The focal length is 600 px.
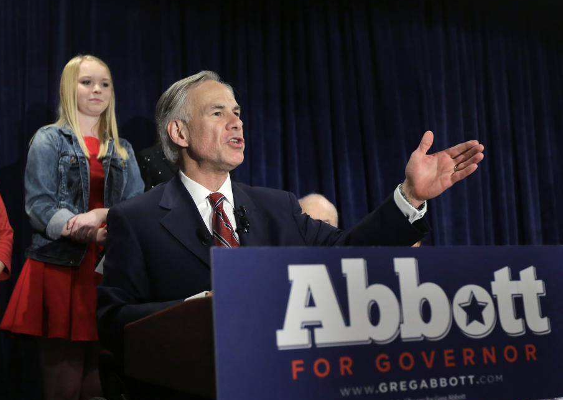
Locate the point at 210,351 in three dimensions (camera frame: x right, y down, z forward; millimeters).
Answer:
(-90, 193, 759)

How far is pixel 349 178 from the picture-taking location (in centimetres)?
382

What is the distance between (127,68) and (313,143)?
1242 millimetres

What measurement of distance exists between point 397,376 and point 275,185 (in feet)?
9.33

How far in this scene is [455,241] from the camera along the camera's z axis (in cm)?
414

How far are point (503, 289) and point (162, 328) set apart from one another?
0.51 m

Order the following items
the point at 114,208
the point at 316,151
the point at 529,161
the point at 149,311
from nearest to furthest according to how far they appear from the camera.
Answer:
the point at 149,311 < the point at 114,208 < the point at 316,151 < the point at 529,161

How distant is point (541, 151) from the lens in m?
4.63

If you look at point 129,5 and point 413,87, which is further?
point 413,87

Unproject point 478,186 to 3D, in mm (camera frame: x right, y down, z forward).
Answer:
(1398, -95, 4275)

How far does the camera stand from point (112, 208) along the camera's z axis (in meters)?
1.57

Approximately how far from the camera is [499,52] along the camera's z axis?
14.9 ft

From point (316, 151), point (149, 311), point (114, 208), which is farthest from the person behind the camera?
point (316, 151)

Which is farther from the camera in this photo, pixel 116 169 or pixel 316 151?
pixel 316 151

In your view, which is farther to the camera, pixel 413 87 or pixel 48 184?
pixel 413 87

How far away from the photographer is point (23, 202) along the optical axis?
9.17ft

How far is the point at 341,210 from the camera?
379 cm

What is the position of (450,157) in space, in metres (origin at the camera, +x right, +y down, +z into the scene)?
(0.36, -0.09, 1.29)

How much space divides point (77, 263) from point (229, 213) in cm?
82

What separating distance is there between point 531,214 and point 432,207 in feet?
2.98

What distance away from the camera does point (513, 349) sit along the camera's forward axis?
34.3 inches

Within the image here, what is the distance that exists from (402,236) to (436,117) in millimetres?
3030

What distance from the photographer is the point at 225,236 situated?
1.53m
